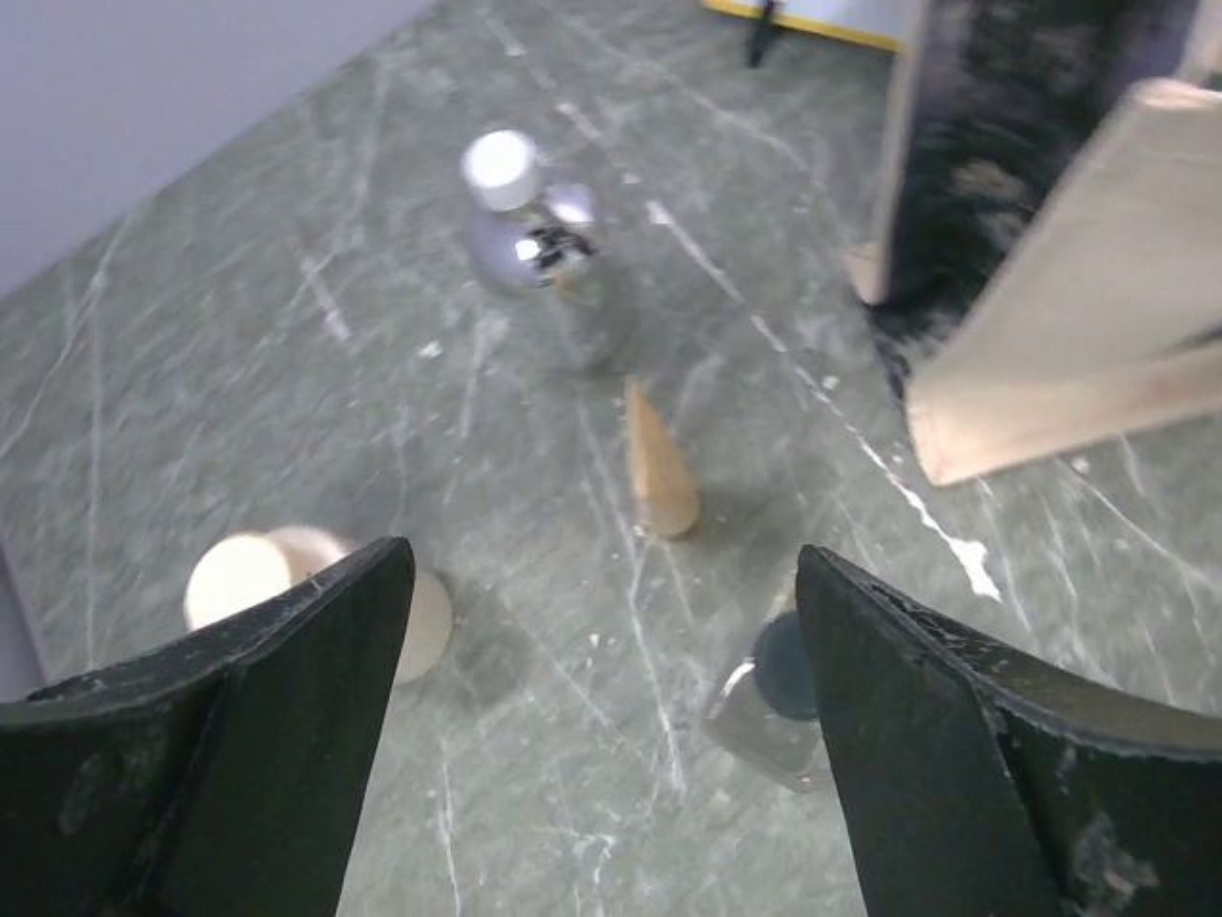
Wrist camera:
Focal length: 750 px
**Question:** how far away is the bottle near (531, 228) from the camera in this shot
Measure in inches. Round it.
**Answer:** 14 inches

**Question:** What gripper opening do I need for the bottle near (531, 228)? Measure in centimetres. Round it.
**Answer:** 7 centimetres

